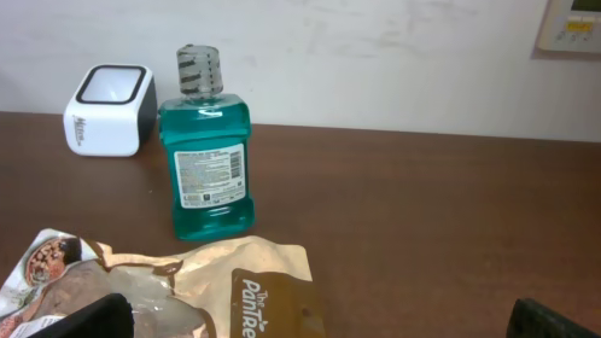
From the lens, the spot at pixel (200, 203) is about 35.6 cm away.
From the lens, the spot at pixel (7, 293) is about 26.6 cm away.
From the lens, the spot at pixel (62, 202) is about 42.7 cm away.
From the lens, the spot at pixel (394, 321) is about 29.9 cm away.
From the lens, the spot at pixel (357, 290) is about 32.6 cm away.
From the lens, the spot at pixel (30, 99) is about 63.5 cm away.
